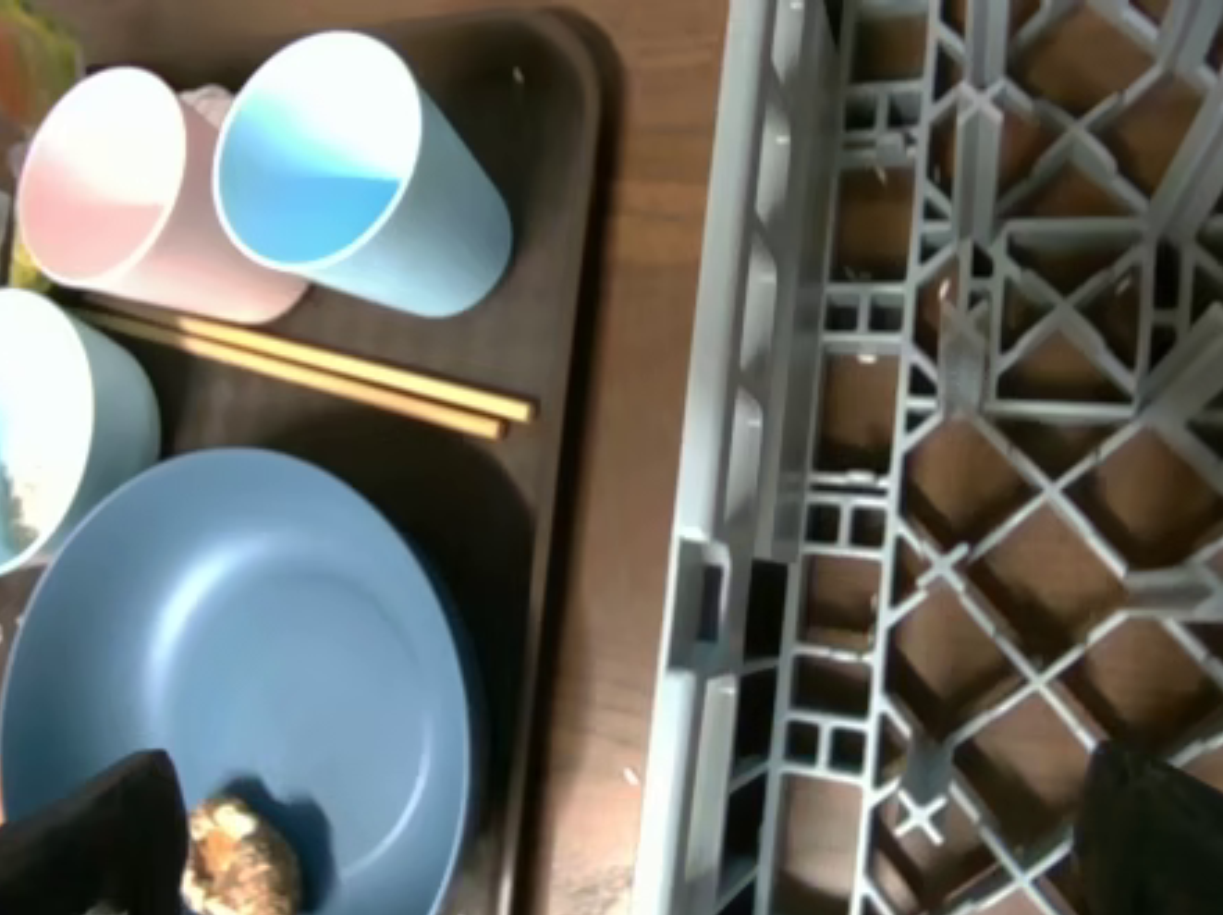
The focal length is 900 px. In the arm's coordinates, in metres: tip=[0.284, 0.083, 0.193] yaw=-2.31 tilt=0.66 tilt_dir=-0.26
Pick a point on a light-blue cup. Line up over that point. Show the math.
Light-blue cup: at (26, 392)
Where the gripper would land: (850, 697)
Gap right in the image ≈ -0.364 m
Gap up in the image ≈ 0.126 m
Image right, in the arm's axes = (cos(yaw), sin(yaw)) = (cos(-2.31), sin(-2.31)) = (-0.674, -0.739)
Image up, in the arm's axes = (-sin(yaw), cos(yaw)) = (0.739, -0.674)
Move = gap right × image right + gap up × image up = -0.364 × (-0.674, -0.739) + 0.126 × (0.739, -0.674) = (0.338, 0.184) m
Goal = tip + move = (0.284, 0.083) + (0.338, 0.184) = (0.622, 0.267) m
Length of the move = √(0.338² + 0.184²) = 0.385 m
Lined up before moving (within 0.02 m)? 0.385 ≥ 0.02, so no
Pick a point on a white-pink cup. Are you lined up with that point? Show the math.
White-pink cup: at (120, 225)
Where the gripper would land: (850, 697)
Gap right in the image ≈ -0.262 m
Gap up in the image ≈ 0.172 m
Image right, in the arm's axes = (cos(yaw), sin(yaw)) = (cos(-2.31), sin(-2.31)) = (-0.674, -0.739)
Image up, in the arm's axes = (-sin(yaw), cos(yaw)) = (0.739, -0.674)
Move = gap right × image right + gap up × image up = -0.262 × (-0.674, -0.739) + 0.172 × (0.739, -0.674) = (0.304, 0.078) m
Goal = tip + move = (0.284, 0.083) + (0.304, 0.078) = (0.588, 0.161) m
Length of the move = √(0.304² + 0.078²) = 0.314 m
Lined up (within 0.02 m)? 0.314 ≥ 0.02, so no
